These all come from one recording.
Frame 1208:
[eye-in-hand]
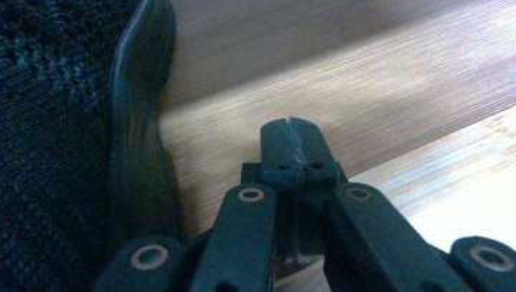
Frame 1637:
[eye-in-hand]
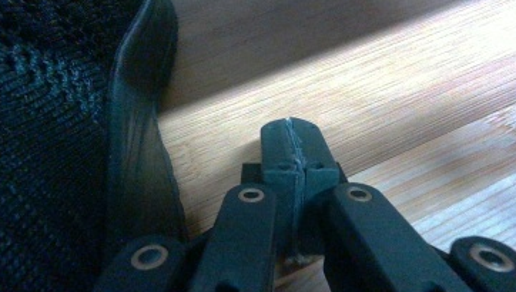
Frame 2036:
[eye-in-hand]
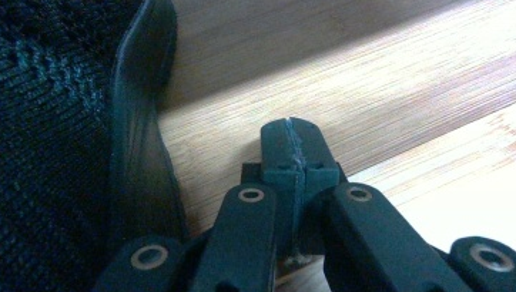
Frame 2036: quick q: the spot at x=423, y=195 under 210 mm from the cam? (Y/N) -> Y
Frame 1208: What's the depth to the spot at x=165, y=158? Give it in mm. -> 112
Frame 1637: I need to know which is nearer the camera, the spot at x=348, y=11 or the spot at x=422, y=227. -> spot at x=422, y=227
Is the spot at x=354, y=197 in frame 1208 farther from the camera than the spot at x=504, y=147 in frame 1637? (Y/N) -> N
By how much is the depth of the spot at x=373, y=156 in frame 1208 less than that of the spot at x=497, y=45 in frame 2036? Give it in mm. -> 21
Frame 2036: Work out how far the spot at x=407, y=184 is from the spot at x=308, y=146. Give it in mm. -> 44
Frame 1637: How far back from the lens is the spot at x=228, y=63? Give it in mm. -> 141
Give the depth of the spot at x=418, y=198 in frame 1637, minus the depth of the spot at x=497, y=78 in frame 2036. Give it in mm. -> -22
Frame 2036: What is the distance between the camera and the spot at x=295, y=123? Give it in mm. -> 96
